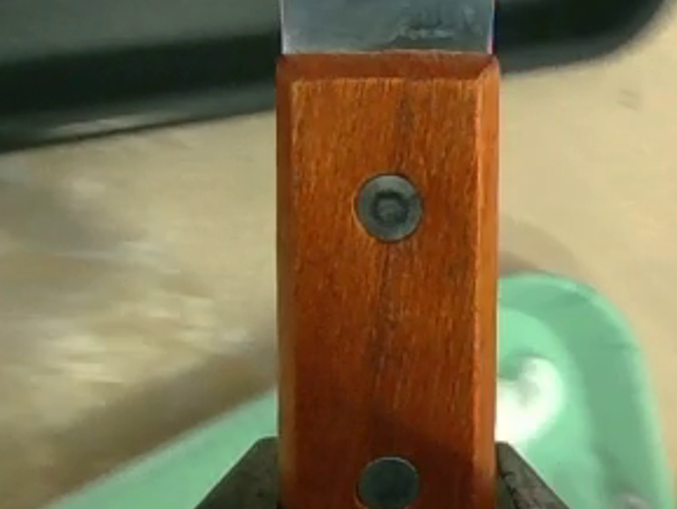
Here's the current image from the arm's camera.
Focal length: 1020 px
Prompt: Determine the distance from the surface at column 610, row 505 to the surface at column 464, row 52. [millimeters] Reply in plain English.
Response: approx 206 mm

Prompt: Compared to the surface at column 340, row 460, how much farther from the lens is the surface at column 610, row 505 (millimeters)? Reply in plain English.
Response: Roughly 176 mm.

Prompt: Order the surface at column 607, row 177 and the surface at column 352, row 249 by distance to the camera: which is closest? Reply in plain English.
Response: Looks like the surface at column 352, row 249.

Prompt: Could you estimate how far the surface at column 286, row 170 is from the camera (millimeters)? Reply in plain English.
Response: Close to 102 mm.

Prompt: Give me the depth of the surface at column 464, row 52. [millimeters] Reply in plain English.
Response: Around 108 mm.

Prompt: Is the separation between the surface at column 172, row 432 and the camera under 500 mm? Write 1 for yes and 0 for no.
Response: 1

